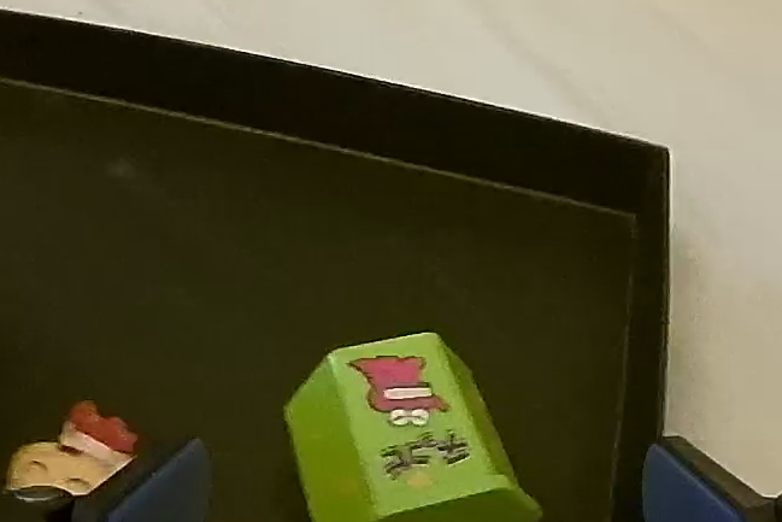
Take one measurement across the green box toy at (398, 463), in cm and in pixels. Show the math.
True size ≈ 5.0 cm
Endpoints: (300, 484), (501, 442)
Size in pixels = √((501 − 300)² + (484 − 442)²) = 205 px
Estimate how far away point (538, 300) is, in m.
0.28
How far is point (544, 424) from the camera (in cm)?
25.6
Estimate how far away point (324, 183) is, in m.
0.31
